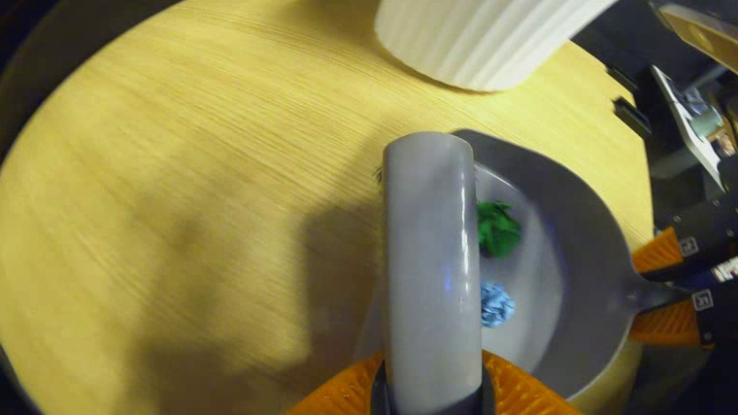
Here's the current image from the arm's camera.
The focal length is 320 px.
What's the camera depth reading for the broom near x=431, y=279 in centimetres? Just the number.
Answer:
9.4
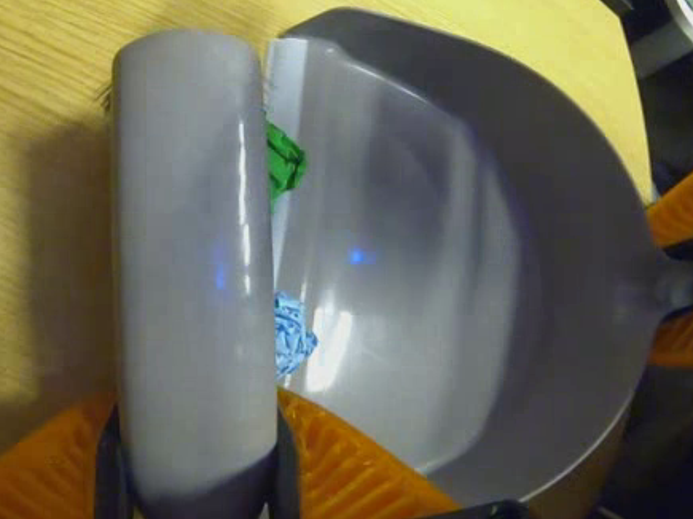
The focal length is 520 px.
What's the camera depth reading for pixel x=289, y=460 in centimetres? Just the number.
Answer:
10.1
